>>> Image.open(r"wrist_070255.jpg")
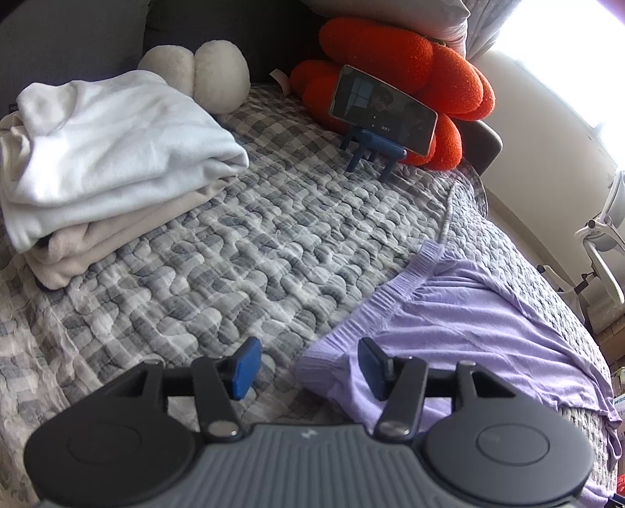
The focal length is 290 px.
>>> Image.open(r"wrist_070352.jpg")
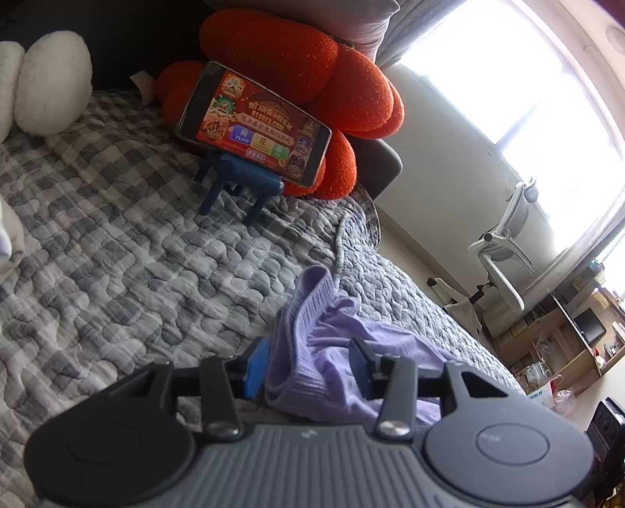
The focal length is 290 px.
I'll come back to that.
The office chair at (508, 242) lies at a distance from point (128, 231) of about 70.4 inches.
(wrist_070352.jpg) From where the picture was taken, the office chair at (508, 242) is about 55.3 inches away.
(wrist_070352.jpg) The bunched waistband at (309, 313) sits 8.1 inches from the camera.
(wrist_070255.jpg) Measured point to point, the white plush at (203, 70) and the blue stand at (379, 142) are 9.3 inches apart.
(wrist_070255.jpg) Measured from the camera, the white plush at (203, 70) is 10.6 inches away.
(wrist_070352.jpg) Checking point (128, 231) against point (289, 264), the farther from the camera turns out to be point (289, 264).
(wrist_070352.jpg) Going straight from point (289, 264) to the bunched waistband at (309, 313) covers 3.6 inches.
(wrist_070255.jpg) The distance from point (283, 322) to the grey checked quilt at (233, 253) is 2.7 inches.
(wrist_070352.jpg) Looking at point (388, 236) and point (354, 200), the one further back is point (388, 236).
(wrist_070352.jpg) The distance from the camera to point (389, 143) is 73.9 inches.
